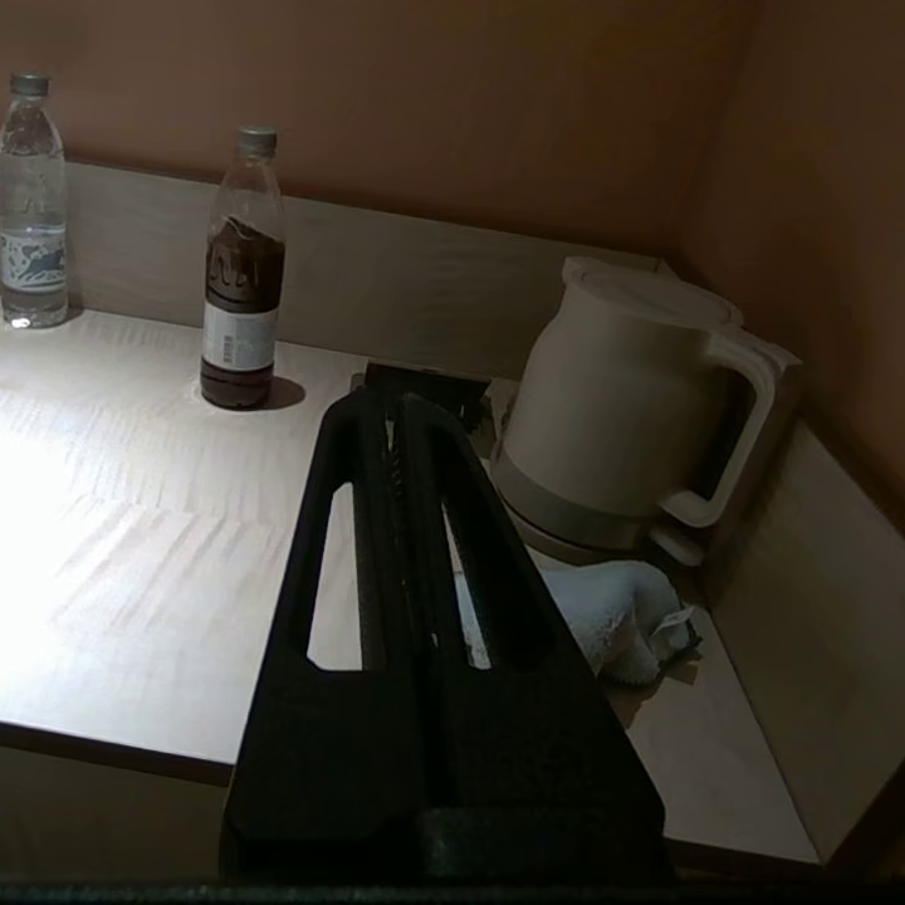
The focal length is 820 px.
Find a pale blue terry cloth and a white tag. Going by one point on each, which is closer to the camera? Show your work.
Pale blue terry cloth: pixel (626, 617), depth ~ 43.9 cm
White tag: pixel (241, 334), depth ~ 67.5 cm
Depths: 43.9 < 67.5
Closer to the camera: pale blue terry cloth
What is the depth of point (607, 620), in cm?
43.2
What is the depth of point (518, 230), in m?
0.782
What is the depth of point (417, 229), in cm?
77.2
